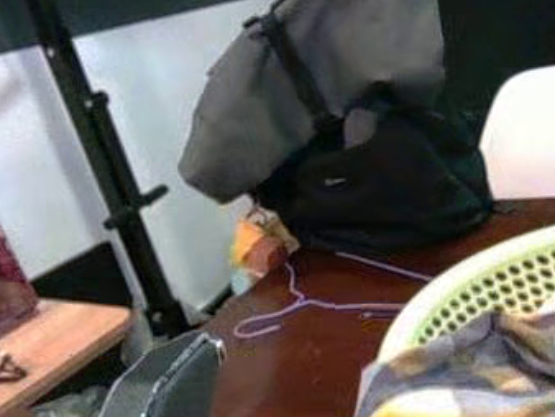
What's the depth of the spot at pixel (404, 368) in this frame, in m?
0.361 m.

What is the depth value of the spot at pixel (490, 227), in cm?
About 75.0 cm from the camera.

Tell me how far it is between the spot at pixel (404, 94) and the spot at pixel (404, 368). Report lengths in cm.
~35.9 cm

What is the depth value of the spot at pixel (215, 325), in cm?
That's 70.2 cm.

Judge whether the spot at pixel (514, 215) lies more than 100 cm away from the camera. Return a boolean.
false

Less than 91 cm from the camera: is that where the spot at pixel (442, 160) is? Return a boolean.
true

